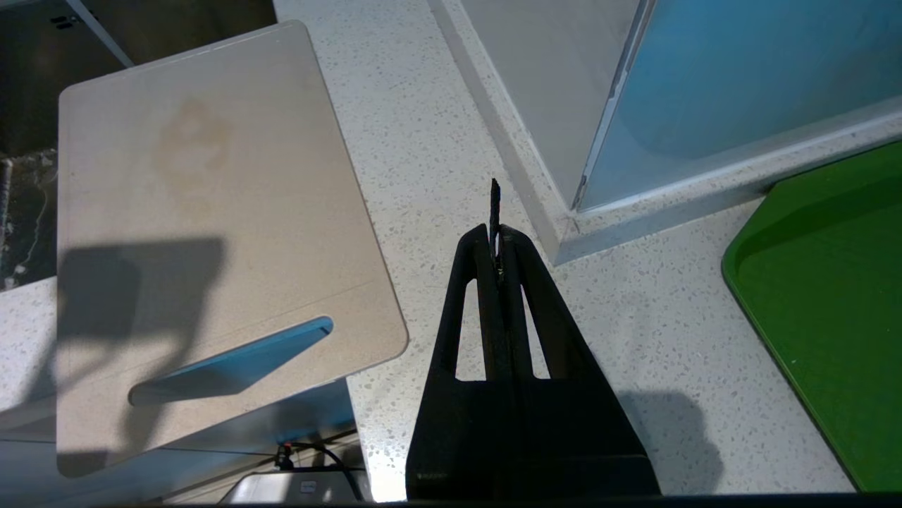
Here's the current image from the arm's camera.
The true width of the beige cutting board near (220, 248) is 24.8 cm.
